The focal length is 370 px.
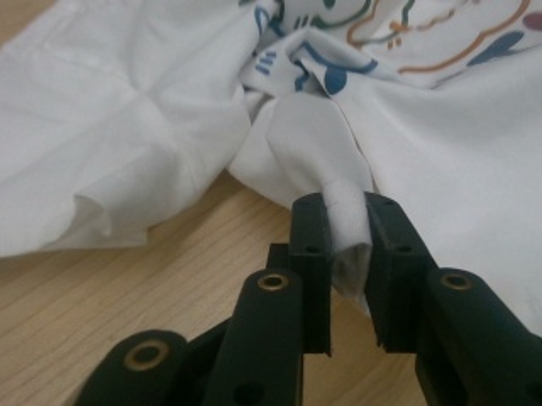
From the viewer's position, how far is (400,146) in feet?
0.473

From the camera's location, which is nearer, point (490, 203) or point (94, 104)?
point (490, 203)

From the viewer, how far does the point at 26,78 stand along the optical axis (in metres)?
0.198

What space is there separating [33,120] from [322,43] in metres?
0.142

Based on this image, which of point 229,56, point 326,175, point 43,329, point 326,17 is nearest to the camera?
point 326,175

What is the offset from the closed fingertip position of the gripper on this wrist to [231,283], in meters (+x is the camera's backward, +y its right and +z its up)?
(-0.040, -0.036, -0.025)

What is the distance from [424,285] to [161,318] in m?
0.109

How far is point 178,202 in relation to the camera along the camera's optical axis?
15.1 centimetres

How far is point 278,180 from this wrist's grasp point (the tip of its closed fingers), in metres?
0.030

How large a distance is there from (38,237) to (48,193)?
0.053 feet

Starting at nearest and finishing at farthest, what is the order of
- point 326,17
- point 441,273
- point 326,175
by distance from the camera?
point 441,273 → point 326,175 → point 326,17

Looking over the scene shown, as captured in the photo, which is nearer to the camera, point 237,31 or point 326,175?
point 326,175

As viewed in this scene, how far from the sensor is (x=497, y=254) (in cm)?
12.2

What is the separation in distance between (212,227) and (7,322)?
0.269 feet

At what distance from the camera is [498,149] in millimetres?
151

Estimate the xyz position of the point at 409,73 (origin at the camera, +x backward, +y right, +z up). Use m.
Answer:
(-0.179, 0.070, 0.065)

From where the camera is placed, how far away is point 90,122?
0.175 meters

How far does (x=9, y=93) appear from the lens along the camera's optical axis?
7.68 inches

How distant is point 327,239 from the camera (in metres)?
0.081

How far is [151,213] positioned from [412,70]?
0.467 ft

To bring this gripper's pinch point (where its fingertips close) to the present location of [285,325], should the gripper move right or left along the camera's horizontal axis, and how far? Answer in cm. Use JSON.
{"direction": "left", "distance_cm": 1.8}

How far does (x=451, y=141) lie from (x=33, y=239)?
164 millimetres

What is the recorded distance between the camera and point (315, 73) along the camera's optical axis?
16.7 centimetres

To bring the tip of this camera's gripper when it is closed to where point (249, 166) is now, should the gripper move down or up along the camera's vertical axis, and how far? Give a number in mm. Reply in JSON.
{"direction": "up", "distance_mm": 22}

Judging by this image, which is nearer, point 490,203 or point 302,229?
point 302,229

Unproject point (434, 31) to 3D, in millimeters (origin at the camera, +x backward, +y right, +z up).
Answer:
(-195, 91, 95)

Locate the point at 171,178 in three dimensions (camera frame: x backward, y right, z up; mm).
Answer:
(-139, -36, 9)
